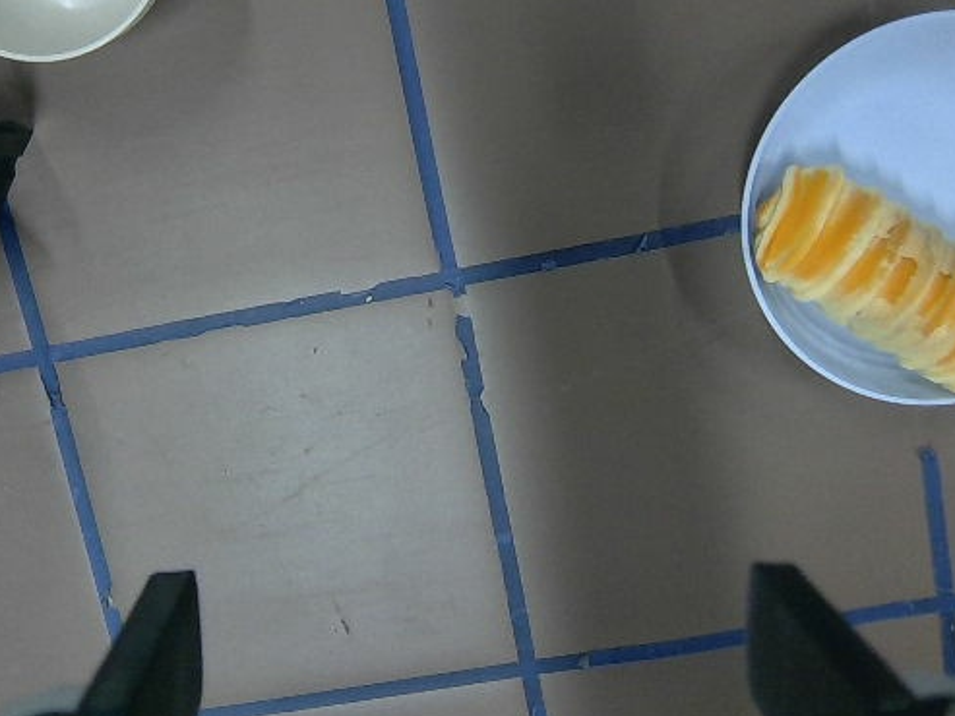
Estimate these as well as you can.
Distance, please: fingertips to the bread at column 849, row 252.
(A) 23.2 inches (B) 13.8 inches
B
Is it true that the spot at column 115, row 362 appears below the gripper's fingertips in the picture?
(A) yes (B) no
B
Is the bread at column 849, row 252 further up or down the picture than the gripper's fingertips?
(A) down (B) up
B
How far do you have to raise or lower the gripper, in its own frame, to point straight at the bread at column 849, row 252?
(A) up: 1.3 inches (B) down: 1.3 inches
A
